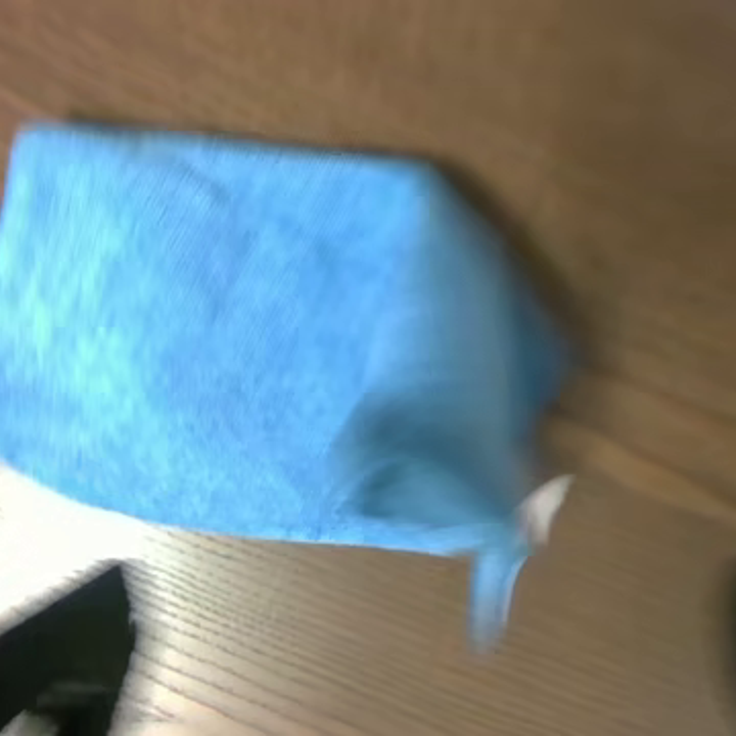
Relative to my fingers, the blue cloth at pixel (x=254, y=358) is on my left.
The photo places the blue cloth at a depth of 292 millimetres.
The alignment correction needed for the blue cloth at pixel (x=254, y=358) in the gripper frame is 76 millimetres left and 48 millimetres down.
